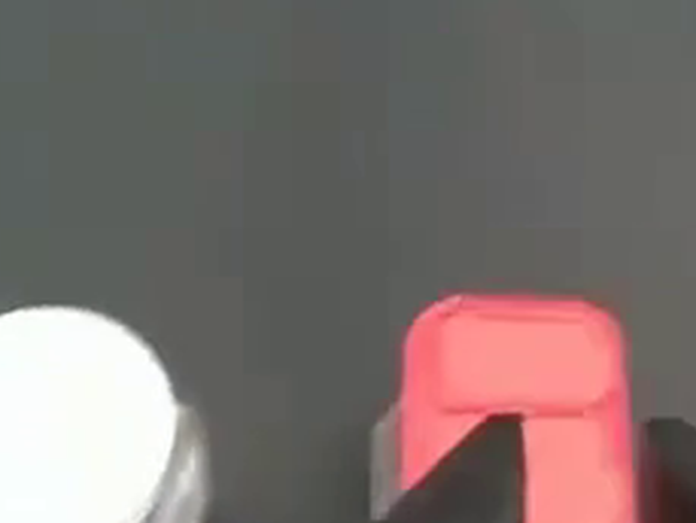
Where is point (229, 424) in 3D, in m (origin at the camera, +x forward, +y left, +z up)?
(0.288, 0.032, -0.046)

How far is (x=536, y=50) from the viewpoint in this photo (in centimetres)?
35.5

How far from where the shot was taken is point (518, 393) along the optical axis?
0.684ft

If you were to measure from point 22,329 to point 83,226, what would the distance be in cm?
12.7

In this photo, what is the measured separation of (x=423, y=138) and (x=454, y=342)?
13.5cm

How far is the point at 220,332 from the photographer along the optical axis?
30.0 cm

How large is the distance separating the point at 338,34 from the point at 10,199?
12.0cm

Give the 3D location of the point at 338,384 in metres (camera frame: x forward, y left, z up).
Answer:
(0.296, 0.002, -0.036)

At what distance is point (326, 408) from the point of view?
0.958 feet

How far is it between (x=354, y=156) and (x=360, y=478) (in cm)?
10.7

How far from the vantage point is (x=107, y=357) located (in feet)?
0.62

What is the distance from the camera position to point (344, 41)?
35.0cm

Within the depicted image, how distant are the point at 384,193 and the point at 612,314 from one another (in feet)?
0.28

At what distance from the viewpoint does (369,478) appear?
28.3cm

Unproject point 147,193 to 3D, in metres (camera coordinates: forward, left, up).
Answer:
(0.318, 0.060, 0.021)

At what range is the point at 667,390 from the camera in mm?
301

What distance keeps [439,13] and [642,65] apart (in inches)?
3.04

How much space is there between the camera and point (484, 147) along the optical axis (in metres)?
0.34
